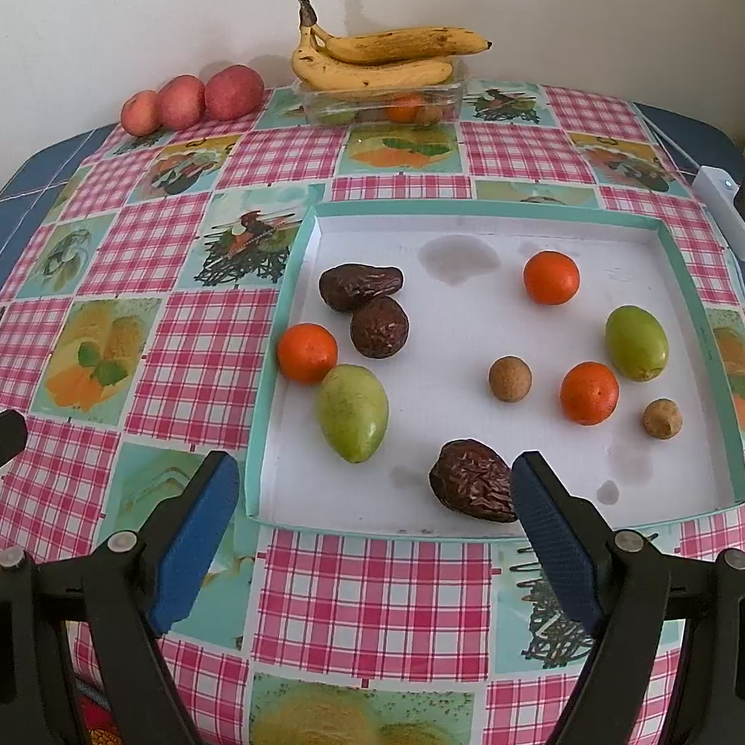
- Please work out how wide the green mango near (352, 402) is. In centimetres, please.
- My estimate is 3.7 centimetres.
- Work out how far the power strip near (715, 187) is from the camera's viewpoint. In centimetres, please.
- It's 29.7 centimetres away.
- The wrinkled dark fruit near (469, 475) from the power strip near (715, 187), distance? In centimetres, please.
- About 39.5 centimetres, straight-line.
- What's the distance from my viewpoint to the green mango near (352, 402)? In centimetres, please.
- The green mango near (352, 402) sits about 20.9 centimetres away.
